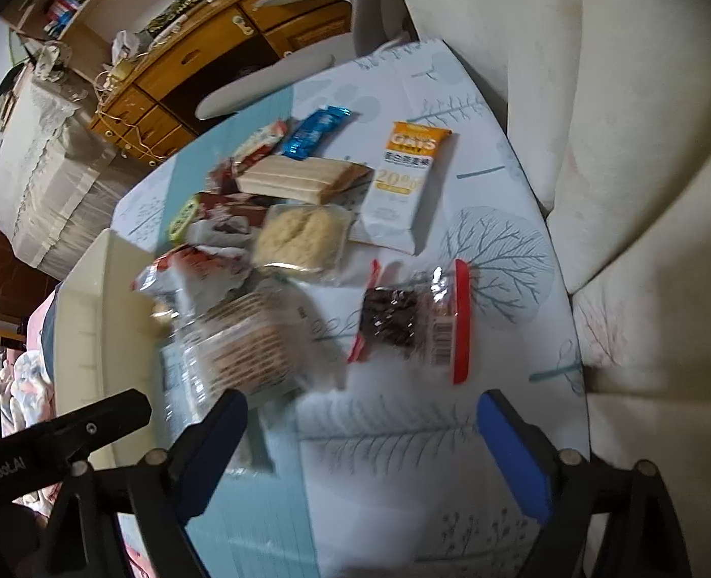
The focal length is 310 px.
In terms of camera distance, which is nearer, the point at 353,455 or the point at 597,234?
the point at 597,234

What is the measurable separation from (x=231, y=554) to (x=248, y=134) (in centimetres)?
51.0

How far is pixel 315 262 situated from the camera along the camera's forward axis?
234mm

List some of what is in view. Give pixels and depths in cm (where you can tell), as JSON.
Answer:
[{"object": "oat bar", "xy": [402, 180], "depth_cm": 23.9}, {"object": "red-edged pack", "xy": [412, 322], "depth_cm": 21.6}, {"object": "white curtain", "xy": [640, 159]}, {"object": "grey chair", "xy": [281, 78], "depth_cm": 36.3}, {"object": "wooden desk", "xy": [199, 33]}]

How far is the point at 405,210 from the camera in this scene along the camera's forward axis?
0.232 meters

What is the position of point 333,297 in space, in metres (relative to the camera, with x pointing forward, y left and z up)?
(0.254, 0.018, -0.007)

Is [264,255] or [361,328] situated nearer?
[361,328]

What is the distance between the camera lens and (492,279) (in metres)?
0.213

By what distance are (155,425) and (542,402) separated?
0.375 meters

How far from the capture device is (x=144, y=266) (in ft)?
1.108

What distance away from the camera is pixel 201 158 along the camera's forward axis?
0.388 m

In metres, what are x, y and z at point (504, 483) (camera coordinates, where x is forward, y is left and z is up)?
(0.171, -0.106, -0.138)

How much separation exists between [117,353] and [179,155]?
13.08 inches

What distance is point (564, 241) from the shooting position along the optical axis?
0.175 meters

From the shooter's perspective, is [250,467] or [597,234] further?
[250,467]

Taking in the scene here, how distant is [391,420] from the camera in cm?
21.3

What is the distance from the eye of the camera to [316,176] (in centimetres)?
26.3

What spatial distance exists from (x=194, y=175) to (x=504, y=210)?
1.299 ft
